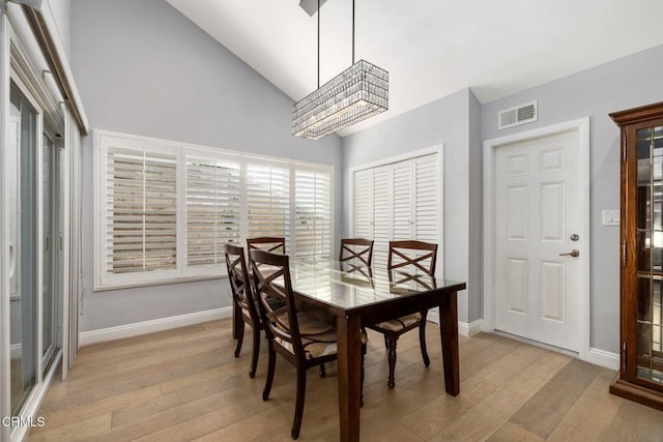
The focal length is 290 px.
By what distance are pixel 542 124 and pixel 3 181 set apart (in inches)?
144

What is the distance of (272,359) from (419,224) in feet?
7.61

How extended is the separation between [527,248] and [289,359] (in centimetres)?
252

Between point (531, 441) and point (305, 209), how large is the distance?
3226 mm

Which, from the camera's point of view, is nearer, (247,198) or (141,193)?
(141,193)

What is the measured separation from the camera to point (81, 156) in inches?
105

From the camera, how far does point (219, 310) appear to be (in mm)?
3463

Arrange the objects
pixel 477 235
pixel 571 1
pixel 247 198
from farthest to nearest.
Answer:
1. pixel 247 198
2. pixel 477 235
3. pixel 571 1

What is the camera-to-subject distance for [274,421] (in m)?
1.68

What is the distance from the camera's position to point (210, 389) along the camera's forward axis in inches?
79.3

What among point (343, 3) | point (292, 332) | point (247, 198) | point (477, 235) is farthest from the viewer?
point (247, 198)

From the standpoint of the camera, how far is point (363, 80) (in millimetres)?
1897

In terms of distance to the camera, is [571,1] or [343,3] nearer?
[571,1]

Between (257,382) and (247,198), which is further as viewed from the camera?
(247,198)

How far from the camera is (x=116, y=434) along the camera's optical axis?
5.19ft

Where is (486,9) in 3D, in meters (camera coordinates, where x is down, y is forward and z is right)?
(-1.62, 2.25, 1.19)

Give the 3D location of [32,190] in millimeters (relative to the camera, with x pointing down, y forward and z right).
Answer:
(-186, 1811, -1847)

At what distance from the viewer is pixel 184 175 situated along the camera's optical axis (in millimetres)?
3209

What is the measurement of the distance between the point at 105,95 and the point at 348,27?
2.42 m

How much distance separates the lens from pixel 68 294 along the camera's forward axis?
217 cm

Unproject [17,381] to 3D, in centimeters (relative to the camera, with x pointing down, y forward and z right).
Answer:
(88, 160, -171)

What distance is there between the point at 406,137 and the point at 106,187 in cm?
327

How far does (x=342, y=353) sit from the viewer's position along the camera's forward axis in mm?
1466
